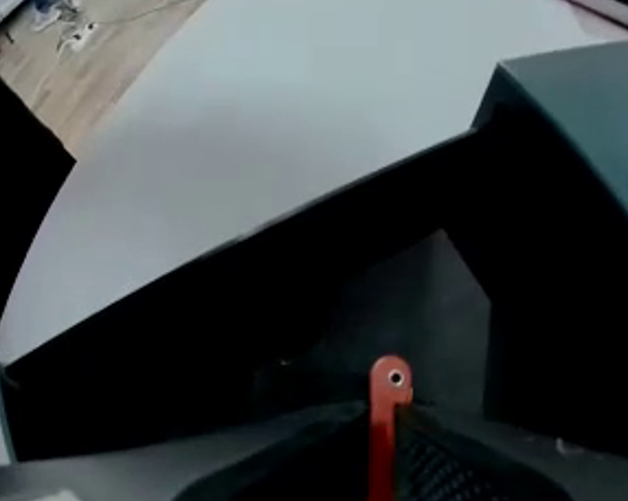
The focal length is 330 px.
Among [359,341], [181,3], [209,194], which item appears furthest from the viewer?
[181,3]

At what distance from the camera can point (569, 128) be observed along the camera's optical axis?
0.278ft

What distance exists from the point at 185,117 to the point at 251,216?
8.5cm

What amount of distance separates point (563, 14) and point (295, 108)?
0.298m

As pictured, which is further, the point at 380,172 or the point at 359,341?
the point at 359,341

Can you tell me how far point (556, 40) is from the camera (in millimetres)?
206

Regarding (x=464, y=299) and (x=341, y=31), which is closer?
(x=464, y=299)

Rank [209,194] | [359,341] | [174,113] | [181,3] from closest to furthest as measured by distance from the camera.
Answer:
[359,341]
[209,194]
[174,113]
[181,3]

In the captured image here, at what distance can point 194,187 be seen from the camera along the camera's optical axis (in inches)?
6.68

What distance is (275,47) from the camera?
0.696ft

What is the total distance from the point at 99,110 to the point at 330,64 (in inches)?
59.96

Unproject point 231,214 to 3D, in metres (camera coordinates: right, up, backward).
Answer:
(-0.040, 0.017, -0.162)

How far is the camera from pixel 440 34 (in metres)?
0.211

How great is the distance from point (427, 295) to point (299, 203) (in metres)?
0.075

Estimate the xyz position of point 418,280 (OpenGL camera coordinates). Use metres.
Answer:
(0.049, -0.014, -0.150)

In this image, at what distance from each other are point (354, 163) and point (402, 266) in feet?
0.193

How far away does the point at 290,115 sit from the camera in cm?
18.4

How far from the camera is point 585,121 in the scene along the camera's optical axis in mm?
85

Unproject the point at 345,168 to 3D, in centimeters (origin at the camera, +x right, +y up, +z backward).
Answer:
(1.6, 4.2, -16.6)

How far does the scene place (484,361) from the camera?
0.132 meters

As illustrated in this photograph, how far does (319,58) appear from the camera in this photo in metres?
0.204

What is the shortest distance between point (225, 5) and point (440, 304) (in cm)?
28.5

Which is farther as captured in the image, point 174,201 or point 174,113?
point 174,113
